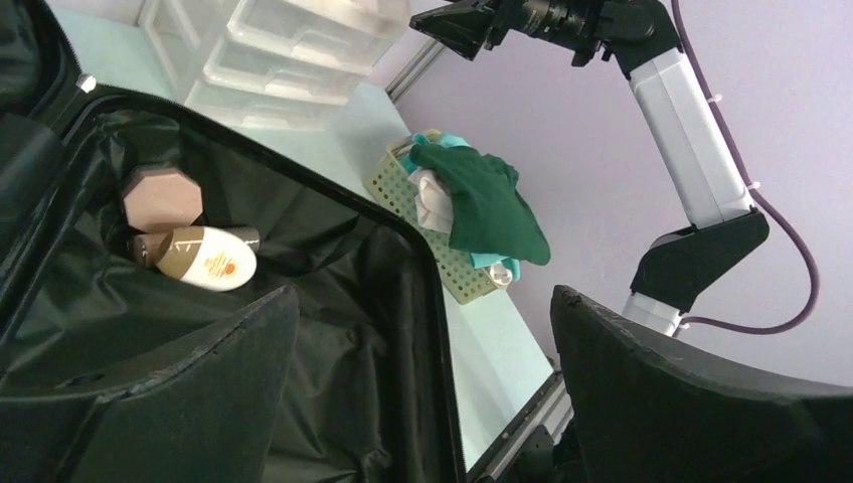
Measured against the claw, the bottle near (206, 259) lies left.
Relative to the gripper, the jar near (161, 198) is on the left.
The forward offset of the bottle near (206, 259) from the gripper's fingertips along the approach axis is 16.3 cm.
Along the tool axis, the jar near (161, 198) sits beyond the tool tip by 20.3 cm.
